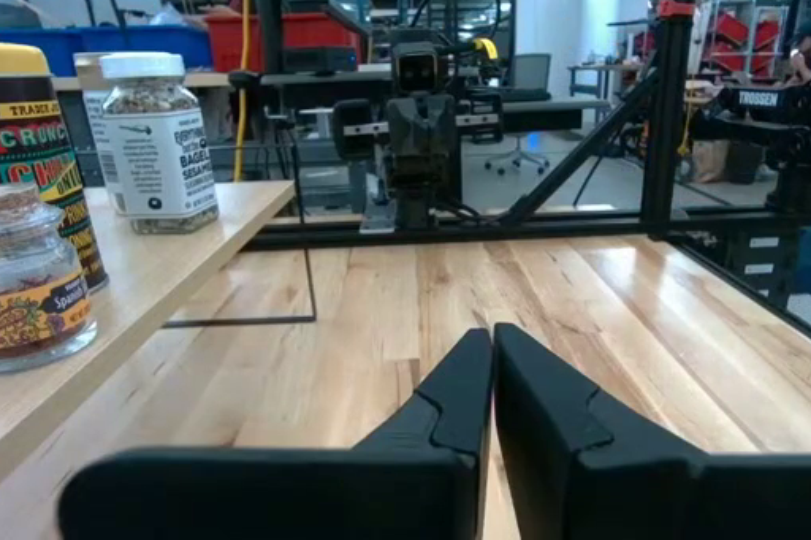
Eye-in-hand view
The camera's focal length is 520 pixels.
Question: In a left-to-right mirrored copy of this picture, which half holds the lid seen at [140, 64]: right or left?
Answer: right

Question: If the jar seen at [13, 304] were perfectly sharp in this shot, would any blur on the lid come from it being in front of the focus or behind the focus?
Answer: behind the focus

Question: Rotate the picture 90 degrees clockwise: which edge, top or bottom, is the lid now closer to?
Answer: top

Question: If you were moving the jar instead, would you move it left or right, as the camera sees it, to put it dead centre?
Answer: right

Question: A rope from the camera is just long enough to reach the jar. Would it reach the lid too?
Answer: no

